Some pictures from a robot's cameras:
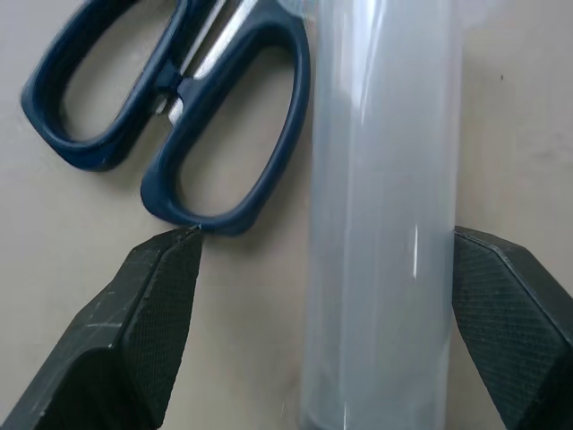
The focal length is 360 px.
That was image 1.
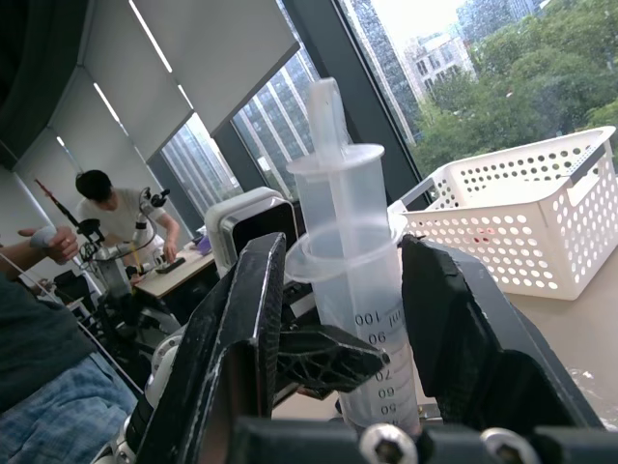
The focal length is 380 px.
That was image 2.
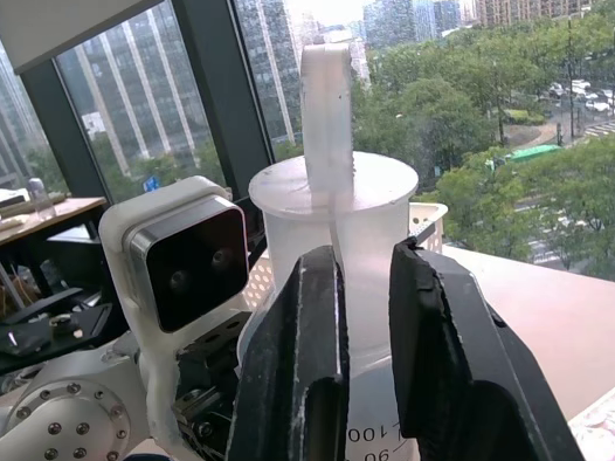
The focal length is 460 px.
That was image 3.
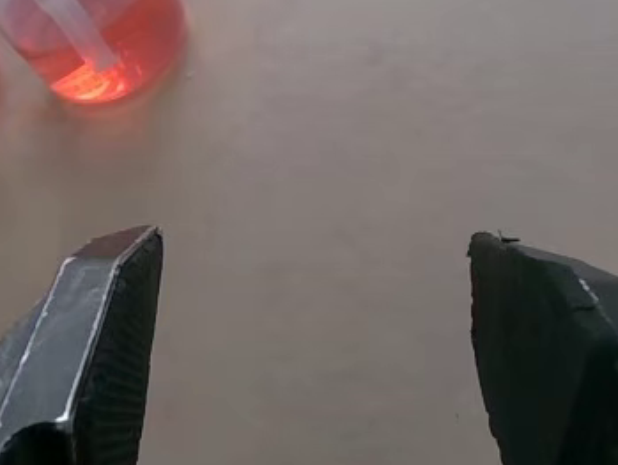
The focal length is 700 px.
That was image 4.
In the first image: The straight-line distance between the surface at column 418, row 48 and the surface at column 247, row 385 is 9.4 centimeters.
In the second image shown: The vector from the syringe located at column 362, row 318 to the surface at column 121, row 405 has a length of 89.5 centimeters.
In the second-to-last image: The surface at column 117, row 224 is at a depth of 15.9 centimeters.
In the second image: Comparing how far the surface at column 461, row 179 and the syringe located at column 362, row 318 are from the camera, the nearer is the syringe located at column 362, row 318.
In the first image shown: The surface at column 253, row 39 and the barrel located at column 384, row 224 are 7.1 centimeters apart.
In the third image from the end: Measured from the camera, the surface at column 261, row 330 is 6.4 centimeters away.
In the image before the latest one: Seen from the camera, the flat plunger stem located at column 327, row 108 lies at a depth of 10.2 centimeters.
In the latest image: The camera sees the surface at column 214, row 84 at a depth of 24.5 centimeters.
